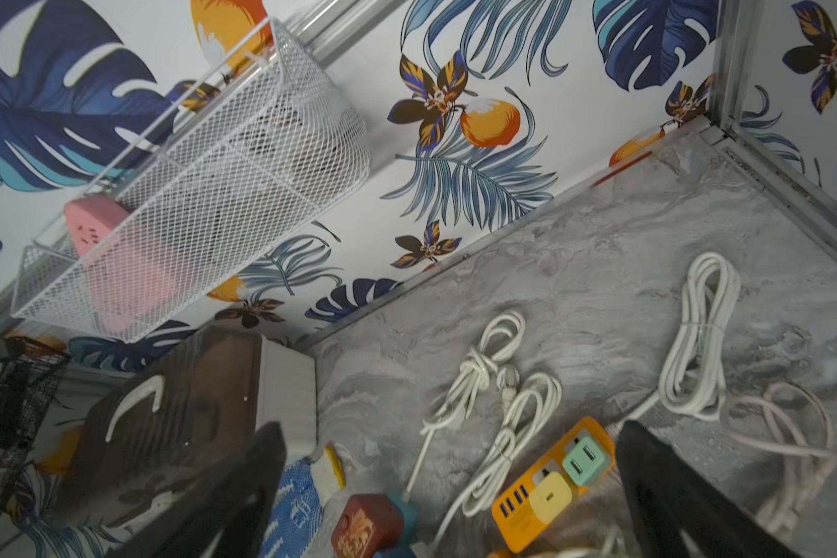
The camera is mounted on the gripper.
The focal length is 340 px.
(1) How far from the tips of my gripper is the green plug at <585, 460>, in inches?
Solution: 13.6 in
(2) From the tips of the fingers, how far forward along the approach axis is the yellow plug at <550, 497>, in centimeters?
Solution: 15.5 cm
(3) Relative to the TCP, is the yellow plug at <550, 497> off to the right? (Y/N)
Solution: Y
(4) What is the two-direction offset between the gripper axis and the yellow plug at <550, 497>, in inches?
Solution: 3.9 in to the right, 11.8 in down
